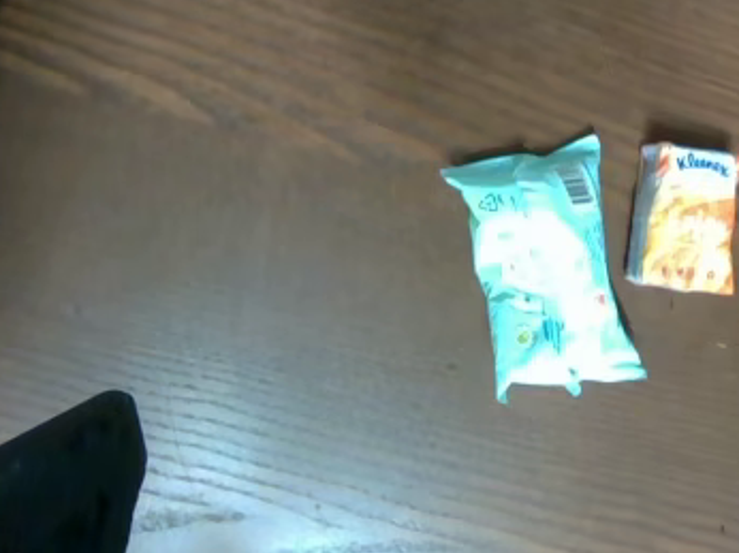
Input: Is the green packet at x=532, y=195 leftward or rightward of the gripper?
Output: right
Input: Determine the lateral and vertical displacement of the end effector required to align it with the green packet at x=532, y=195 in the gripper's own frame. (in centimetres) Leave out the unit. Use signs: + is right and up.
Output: 3.1, -7.8
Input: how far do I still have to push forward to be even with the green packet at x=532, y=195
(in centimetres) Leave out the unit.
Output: 22.8
